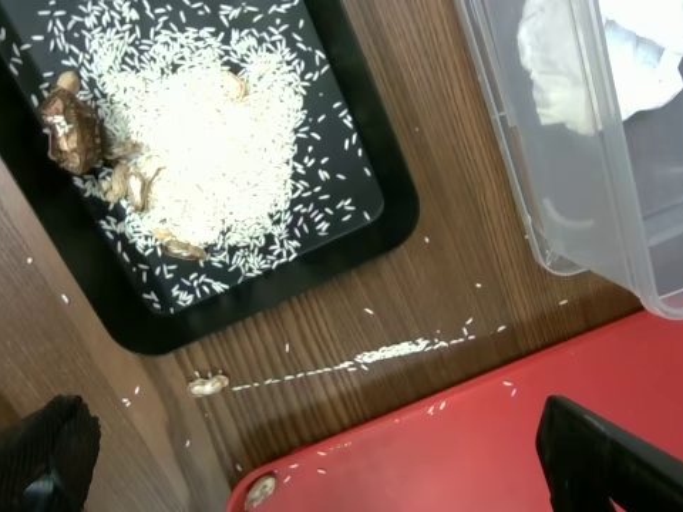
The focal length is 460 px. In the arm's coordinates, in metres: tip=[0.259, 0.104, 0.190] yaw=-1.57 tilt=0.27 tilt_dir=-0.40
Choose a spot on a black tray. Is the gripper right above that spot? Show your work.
Black tray: pixel (151, 332)
Spot straight below the gripper: (282, 244)
Gap right in the image ≈ -0.081 m
Gap up in the image ≈ -0.052 m
Image right, in the arm's axes = (cos(yaw), sin(yaw)) = (cos(-1.57), sin(-1.57)) = (0.001, -1.000)
Image up, in the arm's axes = (-sin(yaw), cos(yaw)) = (1.000, 0.001)
Move = gap right · image right + gap up · image up = -0.081 · (0.001, -1.000) + (-0.052) · (1.000, 0.001) = (-0.052, 0.081) m
Goal = tip + move = (0.259, 0.104) + (-0.052, 0.081) = (0.207, 0.185) m
Length of the move = √((-0.052)² + 0.081²) = 0.096 m
Lined up (within 0.02 m)? 0.096 ≥ 0.02, so no
